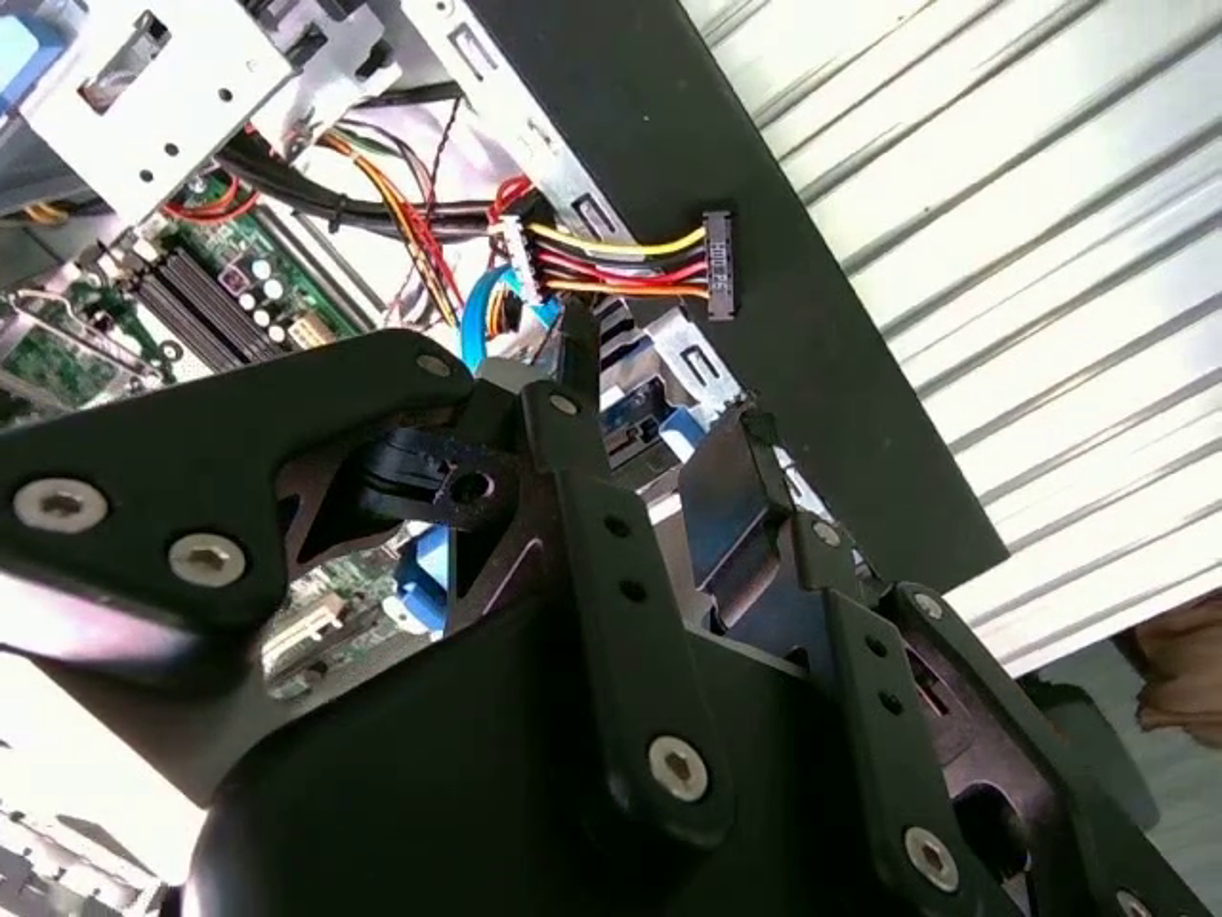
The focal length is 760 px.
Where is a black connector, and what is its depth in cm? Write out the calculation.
Location: (718, 247)
Endpoints: (716, 211), (723, 319)
Size in the image = sqrt((723 - 716)^2 + (319 - 211)^2) = 108 px
Real size ≈ 2.4 cm
Distance from the camera = focal length * real size / size in the image = 760 * 2.4 / 108 = 16.9 cm
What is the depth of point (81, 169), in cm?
18.4
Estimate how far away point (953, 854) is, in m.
0.071
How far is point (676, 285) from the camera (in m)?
0.176
